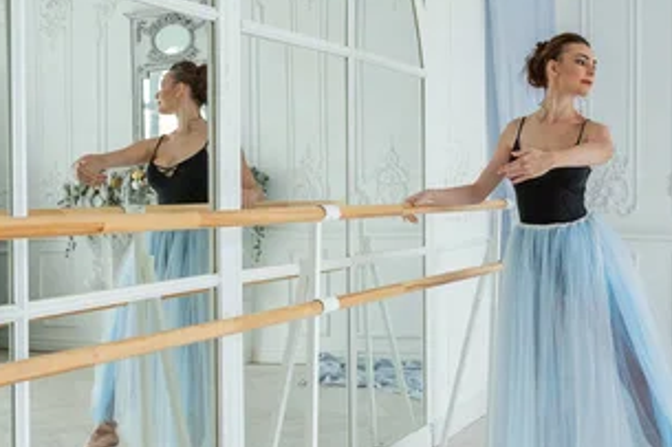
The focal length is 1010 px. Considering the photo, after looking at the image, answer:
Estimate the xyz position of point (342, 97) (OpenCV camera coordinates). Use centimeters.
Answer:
(2, -41, 328)

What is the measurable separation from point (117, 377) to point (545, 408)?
138 cm

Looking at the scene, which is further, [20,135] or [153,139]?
[153,139]

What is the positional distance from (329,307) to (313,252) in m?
0.15

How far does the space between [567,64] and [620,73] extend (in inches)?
94.2

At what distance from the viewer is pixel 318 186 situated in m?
3.11

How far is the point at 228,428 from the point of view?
2645mm

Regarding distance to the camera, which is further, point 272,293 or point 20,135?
point 272,293

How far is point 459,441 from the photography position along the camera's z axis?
4.12 m

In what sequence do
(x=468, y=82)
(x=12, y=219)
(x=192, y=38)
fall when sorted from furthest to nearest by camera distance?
(x=468, y=82), (x=192, y=38), (x=12, y=219)

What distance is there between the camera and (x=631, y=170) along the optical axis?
17.6 feet

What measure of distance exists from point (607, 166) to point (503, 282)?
7.94 ft

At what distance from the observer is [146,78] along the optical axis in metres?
2.31

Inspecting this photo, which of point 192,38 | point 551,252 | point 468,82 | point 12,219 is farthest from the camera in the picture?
point 468,82

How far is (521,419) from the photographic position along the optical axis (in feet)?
10.0

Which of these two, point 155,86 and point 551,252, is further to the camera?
point 551,252

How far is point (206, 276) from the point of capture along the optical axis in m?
2.56

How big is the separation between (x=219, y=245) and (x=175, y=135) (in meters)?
0.34

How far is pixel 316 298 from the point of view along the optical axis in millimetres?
2563

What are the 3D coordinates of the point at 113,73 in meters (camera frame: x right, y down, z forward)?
(-0.48, -0.32, 2.18)

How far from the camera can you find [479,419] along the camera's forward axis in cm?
447

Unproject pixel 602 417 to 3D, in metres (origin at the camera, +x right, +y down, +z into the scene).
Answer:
(0.78, 0.57, 2.94)

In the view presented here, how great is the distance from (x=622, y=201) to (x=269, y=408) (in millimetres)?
3130
